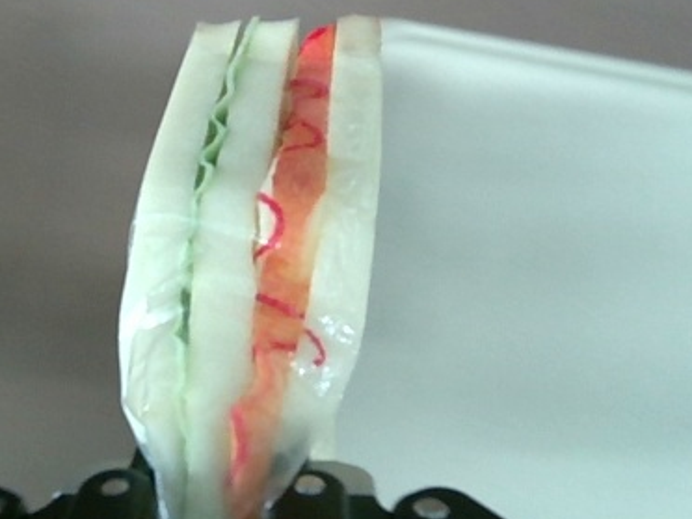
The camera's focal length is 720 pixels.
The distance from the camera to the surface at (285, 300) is 5 inches.
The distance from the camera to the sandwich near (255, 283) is 5 inches.
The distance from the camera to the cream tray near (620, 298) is 12 inches.
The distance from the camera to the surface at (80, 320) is 12 inches.
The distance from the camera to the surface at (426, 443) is 13 inches.
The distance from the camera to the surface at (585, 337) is 12 inches.
